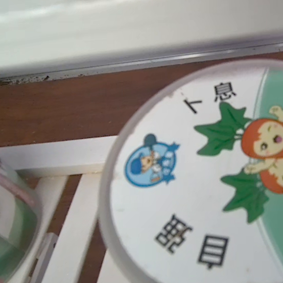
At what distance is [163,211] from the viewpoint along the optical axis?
104 mm

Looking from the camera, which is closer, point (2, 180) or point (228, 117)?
point (228, 117)

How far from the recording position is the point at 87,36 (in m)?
0.059

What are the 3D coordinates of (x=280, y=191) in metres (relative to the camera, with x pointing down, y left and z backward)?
(0.013, -0.040, -0.092)

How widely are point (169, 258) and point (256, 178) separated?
0.032 meters

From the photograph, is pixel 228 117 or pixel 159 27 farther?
pixel 228 117

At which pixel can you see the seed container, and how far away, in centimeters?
(240, 181), 9.9 centimeters

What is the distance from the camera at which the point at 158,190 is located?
0.109m

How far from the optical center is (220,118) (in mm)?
116

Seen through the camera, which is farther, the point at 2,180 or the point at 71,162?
the point at 71,162

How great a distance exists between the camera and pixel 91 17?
0.057 m

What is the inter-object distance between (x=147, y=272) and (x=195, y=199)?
2.2cm

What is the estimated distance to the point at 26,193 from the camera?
0.758ft

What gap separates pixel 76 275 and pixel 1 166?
7.0 centimetres

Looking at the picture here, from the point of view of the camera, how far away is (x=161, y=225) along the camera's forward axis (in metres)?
0.101

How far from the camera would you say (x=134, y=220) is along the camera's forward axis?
106mm

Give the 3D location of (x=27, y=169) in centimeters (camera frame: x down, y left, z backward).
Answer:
(1.6, 6.8, -25.1)
